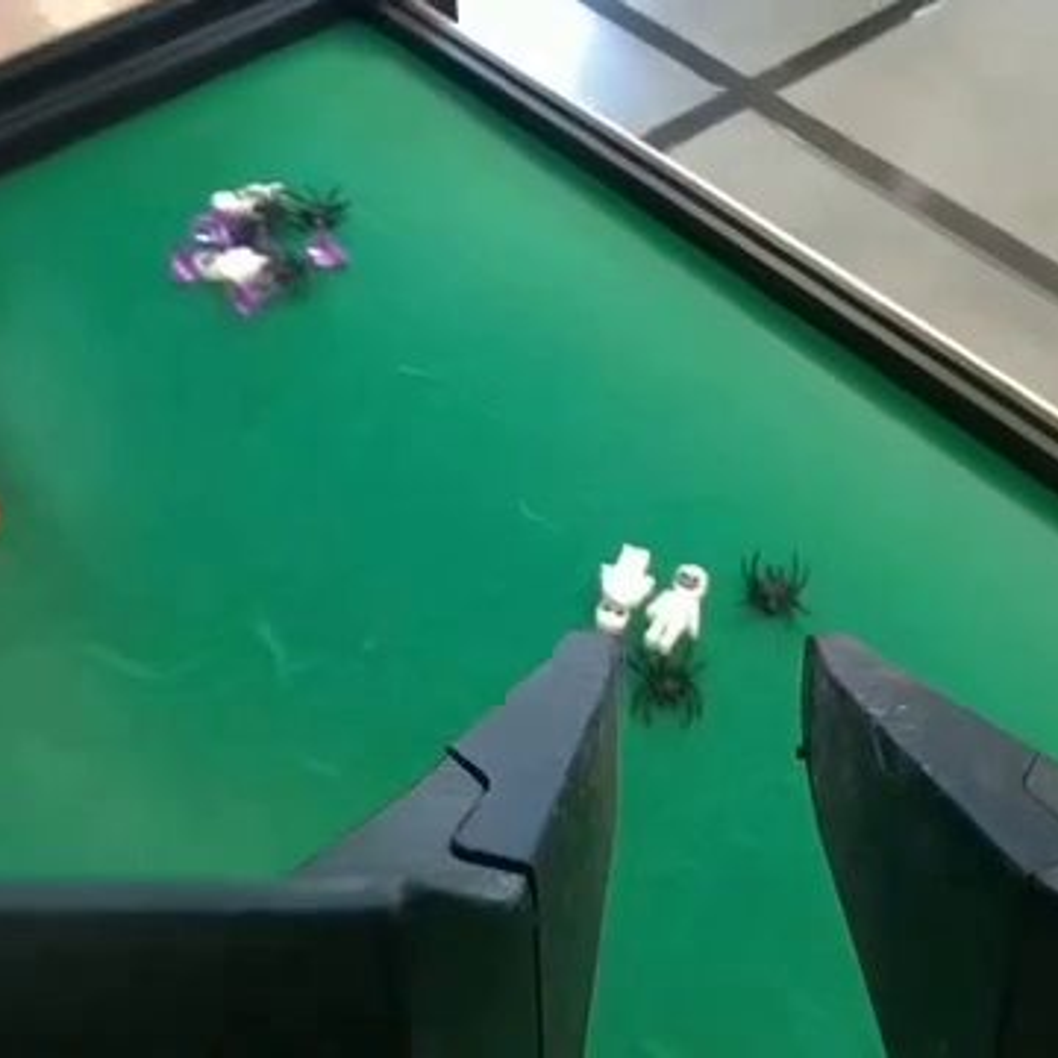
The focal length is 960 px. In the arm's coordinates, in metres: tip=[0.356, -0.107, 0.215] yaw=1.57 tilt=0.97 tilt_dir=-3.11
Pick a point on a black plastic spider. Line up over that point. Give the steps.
Black plastic spider: pixel (774, 583)
Going straight down, the gripper lands at: (701, 1000)
Gap right in the picture ≈ 0.033 m
Gap up in the picture ≈ 0.146 m
Picture right, in the arm's axes = (cos(yaw), sin(yaw)) = (cos(1.57), sin(1.57)) = (0.001, 1.000)
Picture up, in the arm's axes = (-sin(yaw), cos(yaw)) = (-1.000, 0.001)
Move = gap right * picture right + gap up * picture up = 0.033 * (0.001, 1.000) + 0.146 * (-1.000, 0.001) = (-0.146, 0.033) m
Target = tip + move = (0.356, -0.107) + (-0.146, 0.033) = (0.210, -0.074) m
Length of the move = sqrt((-0.146)^2 + 0.033^2) = 0.150 m
Lined up before the move (within 0.02 m)? 0.150 >= 0.02, so no
